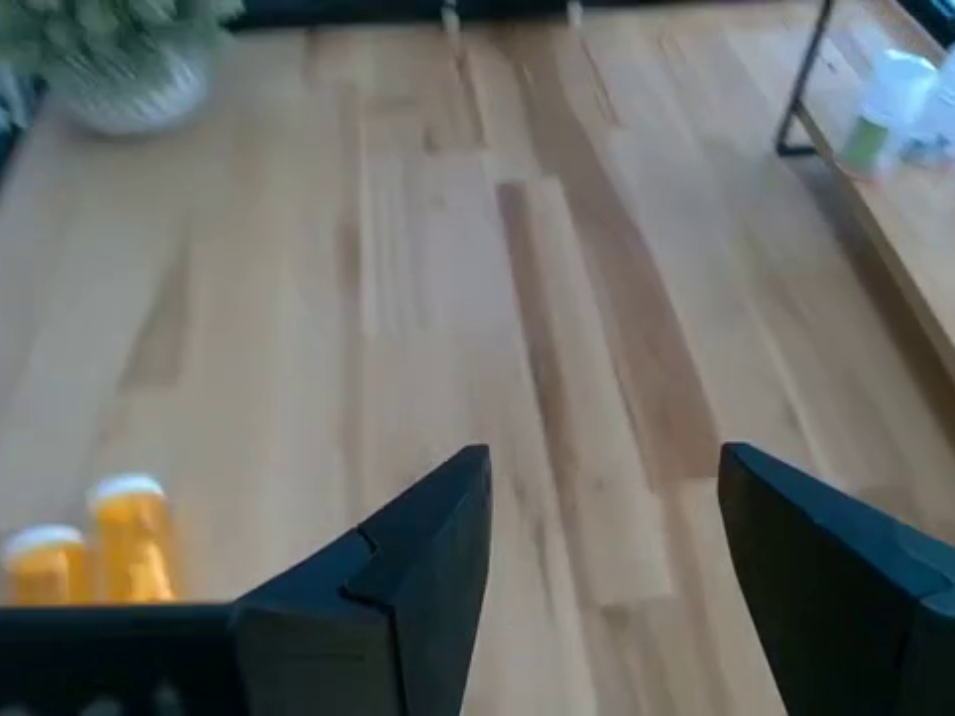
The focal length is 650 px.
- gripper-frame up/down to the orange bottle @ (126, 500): down by 9.8cm
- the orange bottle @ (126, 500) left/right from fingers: left by 19.6cm
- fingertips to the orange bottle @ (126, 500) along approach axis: 14.0cm
